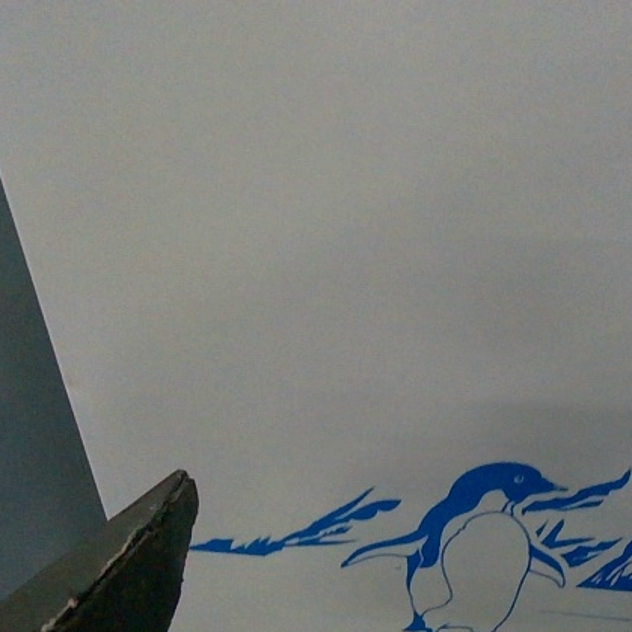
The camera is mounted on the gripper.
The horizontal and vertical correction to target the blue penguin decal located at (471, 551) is 0.03 m right and 0.14 m down.
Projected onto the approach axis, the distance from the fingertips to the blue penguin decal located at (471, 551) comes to 0.12 m.
